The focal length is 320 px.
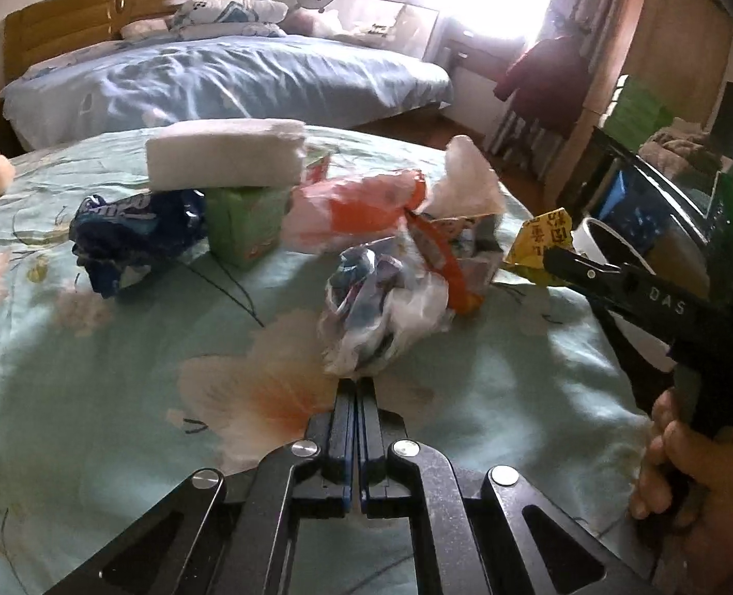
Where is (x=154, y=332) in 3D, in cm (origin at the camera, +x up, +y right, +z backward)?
(-1.6, -10.3, -13.0)

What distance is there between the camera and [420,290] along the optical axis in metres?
0.13

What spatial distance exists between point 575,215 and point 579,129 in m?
0.90

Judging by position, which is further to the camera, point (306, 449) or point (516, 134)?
point (516, 134)

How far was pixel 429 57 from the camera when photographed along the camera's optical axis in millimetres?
1438

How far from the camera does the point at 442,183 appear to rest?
0.800ft

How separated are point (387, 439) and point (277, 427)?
0.06 metres

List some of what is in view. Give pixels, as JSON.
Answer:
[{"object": "clear crumpled bag", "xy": [382, 318]}]

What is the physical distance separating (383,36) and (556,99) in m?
1.14

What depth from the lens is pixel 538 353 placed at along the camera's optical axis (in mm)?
185

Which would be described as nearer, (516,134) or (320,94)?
(320,94)

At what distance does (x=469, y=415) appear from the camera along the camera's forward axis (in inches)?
5.71

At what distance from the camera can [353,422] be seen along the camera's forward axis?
93 mm

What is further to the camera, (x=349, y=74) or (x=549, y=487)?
(x=349, y=74)

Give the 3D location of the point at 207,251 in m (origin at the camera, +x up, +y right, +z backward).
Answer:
(0.028, -0.095, -0.174)

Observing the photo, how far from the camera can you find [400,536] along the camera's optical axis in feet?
0.32

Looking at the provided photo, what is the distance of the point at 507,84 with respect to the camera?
1550 mm

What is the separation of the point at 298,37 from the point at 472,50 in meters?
1.38
